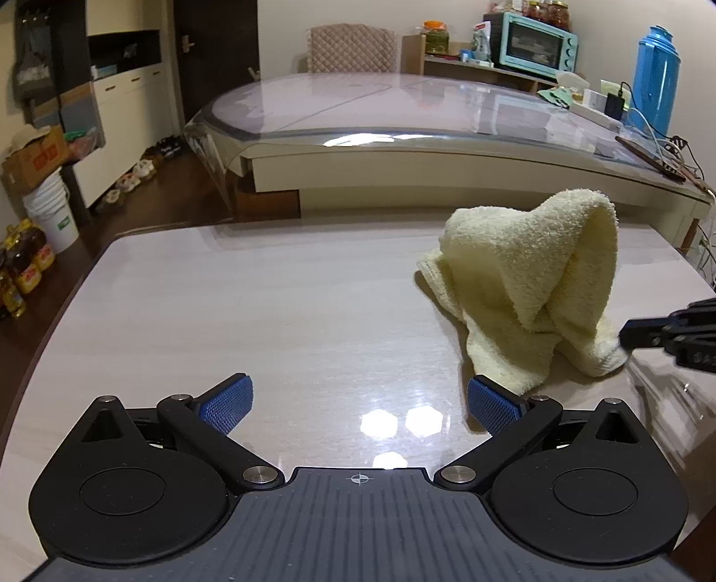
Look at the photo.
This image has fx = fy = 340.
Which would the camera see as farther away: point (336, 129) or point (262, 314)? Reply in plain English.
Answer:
Comparing point (336, 129) with point (262, 314), the object at greater depth is point (336, 129).
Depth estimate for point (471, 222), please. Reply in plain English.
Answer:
The distance between the lens and point (471, 222) is 9.0 in.
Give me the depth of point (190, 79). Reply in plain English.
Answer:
The z-distance from the camera to point (190, 79) is 97.0 in.
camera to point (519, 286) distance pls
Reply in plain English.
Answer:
The range from the camera to point (519, 286) is 7.8 in.
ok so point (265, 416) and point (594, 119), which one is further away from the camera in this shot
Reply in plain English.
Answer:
Measured from the camera, the farther of point (265, 416) and point (594, 119) is point (594, 119).
